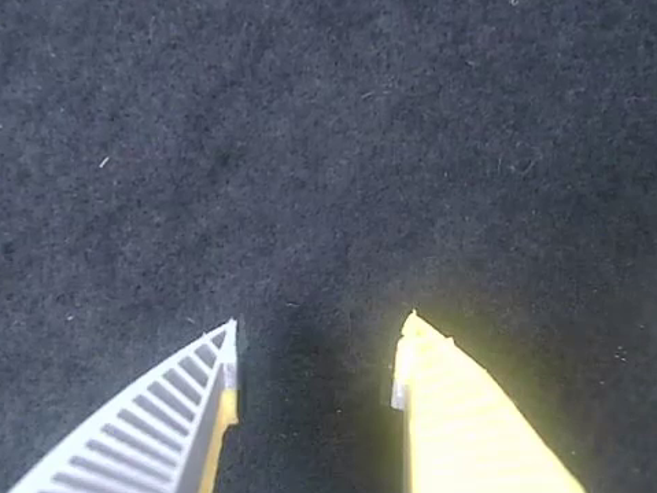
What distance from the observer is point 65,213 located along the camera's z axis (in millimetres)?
139

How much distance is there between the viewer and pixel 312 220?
145 mm

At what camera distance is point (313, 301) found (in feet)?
0.475

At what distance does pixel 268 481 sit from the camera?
5.66 inches

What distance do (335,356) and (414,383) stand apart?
0.038m

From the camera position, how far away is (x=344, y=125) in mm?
146

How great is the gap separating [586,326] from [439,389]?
0.063 metres

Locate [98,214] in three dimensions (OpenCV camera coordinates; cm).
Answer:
(-5.2, -0.7, 14.0)

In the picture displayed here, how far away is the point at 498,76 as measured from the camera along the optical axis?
0.493ft

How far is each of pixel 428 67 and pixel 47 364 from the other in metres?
0.111

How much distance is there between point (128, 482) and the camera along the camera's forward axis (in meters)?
0.084

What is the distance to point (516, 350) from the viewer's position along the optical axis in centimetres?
15.1

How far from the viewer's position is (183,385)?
106mm

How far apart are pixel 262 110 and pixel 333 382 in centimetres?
6.5

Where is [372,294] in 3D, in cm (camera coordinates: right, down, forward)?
(1.0, 1.1, 14.7)

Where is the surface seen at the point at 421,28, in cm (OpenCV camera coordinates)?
(2.2, -5.1, 14.8)

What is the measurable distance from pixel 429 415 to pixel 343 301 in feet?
0.161

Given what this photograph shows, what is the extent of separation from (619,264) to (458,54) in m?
0.064
